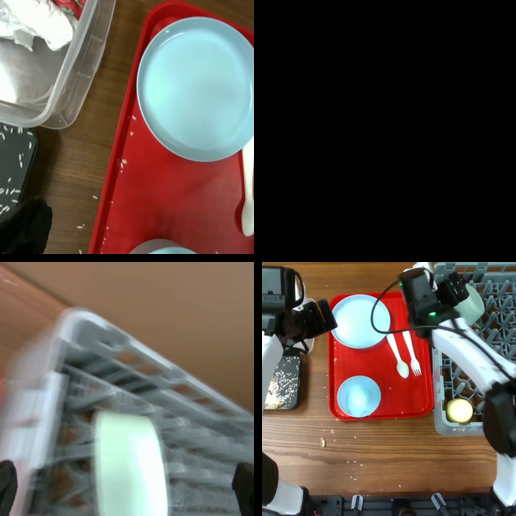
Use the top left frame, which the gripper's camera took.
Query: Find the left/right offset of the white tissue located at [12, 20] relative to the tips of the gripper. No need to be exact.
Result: 14cm left
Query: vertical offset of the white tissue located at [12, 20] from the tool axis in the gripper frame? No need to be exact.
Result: 7cm up
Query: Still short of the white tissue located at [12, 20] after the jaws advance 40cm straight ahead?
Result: no
